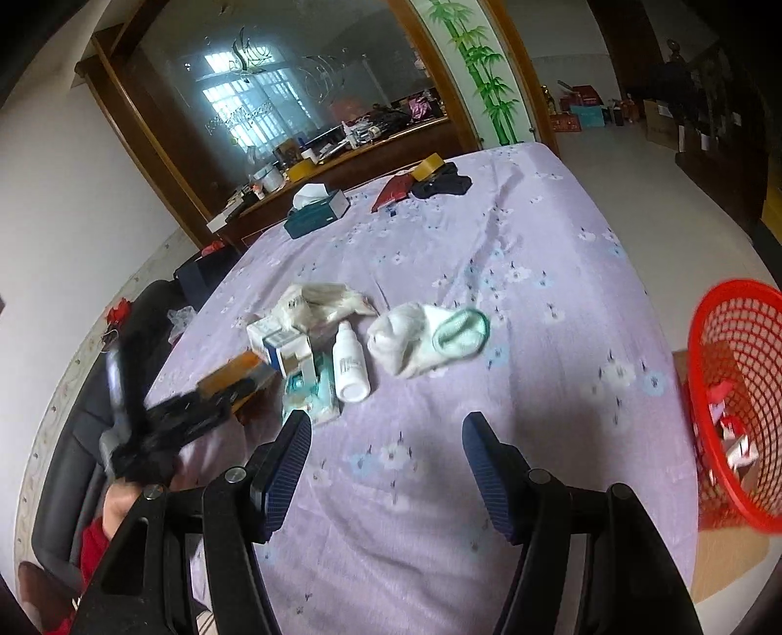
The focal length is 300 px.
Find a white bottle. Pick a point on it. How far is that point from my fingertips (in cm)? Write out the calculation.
Where the fingertips would meet: at (388, 420), depth ≈ 12.9 cm
White bottle: at (350, 362), depth ≈ 26.4 cm
Ahead = object depth − fingertip depth = 26.4 − 12.9 = 13.5 cm
Right of the fingertips ≈ -3.2 cm
Down from the fingertips ≈ -1.5 cm
Total distance = √(ahead² + right² + down²) = √(13.5² + (-3.2)² + (-1.5)²) = 14.0 cm
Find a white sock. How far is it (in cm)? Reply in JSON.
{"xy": [421, 337], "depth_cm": 24.1}
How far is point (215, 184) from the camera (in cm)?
123.5
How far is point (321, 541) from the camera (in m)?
0.184
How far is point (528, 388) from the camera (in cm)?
19.7
